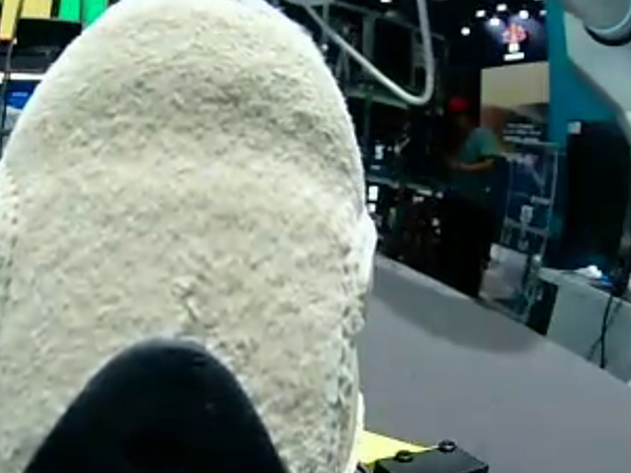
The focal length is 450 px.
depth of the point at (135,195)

6.8 cm

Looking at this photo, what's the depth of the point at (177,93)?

7.5 cm

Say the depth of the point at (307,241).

7.6 cm

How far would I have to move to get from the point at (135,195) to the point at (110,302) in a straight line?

1.8 cm

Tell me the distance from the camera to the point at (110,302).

6.2 cm

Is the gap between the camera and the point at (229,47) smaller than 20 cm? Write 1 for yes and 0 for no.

1

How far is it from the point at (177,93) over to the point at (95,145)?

1.8 cm

